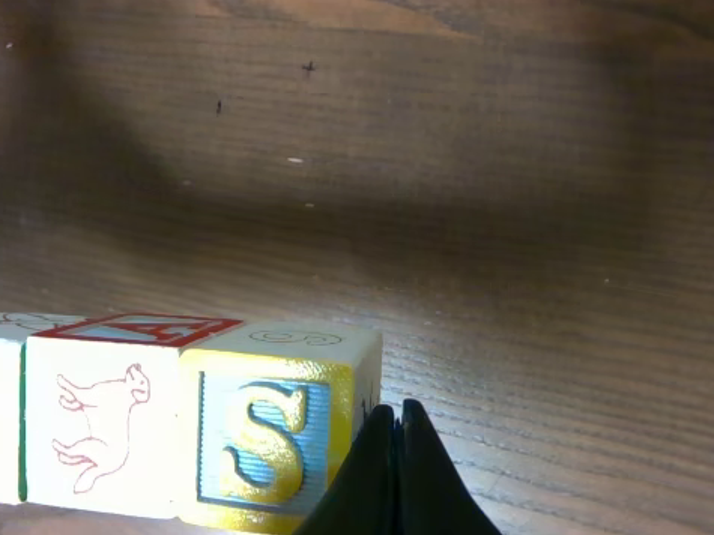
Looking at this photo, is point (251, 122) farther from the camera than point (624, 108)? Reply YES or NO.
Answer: YES
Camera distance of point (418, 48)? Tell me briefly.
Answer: The depth is 17.2 cm.
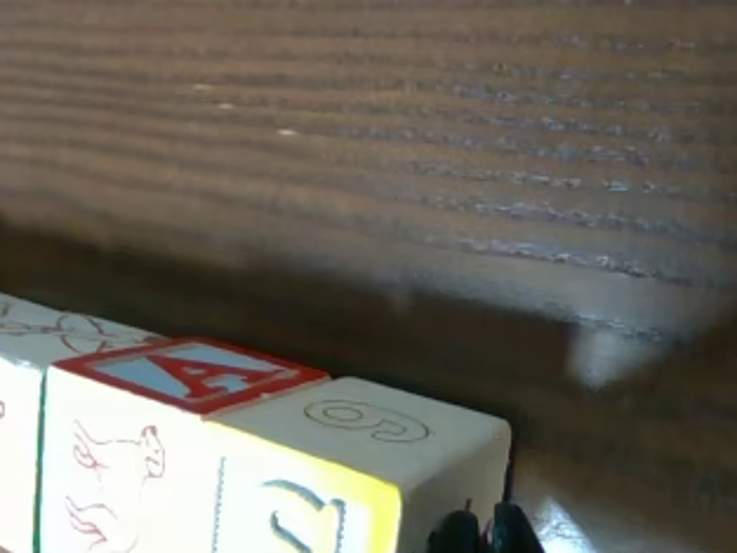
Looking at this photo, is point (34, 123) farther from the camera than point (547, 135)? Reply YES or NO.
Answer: YES
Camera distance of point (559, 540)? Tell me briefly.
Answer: The depth is 10.7 cm.
